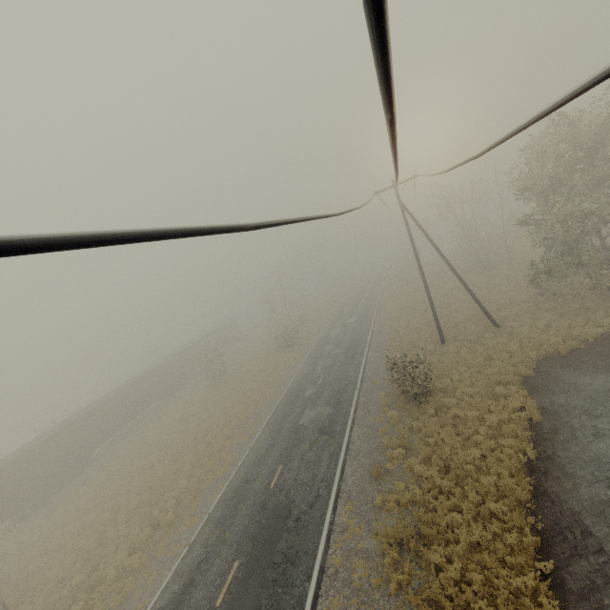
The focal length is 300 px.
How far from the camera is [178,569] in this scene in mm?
13359

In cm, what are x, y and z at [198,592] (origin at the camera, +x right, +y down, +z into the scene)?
(-409, 1107, 1175)

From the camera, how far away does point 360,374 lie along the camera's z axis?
77.4 feet

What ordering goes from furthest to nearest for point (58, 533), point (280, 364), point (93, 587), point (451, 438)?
point (280, 364)
point (58, 533)
point (93, 587)
point (451, 438)

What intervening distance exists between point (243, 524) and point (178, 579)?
122 inches

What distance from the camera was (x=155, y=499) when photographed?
63.1 feet

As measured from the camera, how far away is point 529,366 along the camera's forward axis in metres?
16.2

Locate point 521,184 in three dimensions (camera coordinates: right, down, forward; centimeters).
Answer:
(1376, -765, 1936)

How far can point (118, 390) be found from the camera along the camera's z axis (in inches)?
1353

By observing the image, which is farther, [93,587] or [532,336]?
[532,336]

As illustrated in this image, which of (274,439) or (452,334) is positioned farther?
(452,334)

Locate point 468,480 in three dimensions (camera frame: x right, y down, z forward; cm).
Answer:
(608, 654, 1135)

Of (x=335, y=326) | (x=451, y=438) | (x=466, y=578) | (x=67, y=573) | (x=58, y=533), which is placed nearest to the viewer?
(x=466, y=578)

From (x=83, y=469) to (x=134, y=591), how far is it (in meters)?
21.3

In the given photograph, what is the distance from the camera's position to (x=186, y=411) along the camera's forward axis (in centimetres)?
3447

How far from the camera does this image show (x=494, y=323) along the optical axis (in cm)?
2062

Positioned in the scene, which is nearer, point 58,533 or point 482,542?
point 482,542

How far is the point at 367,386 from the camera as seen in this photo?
21547 millimetres

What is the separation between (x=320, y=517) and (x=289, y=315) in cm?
2984

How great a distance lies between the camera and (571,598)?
25.0 ft
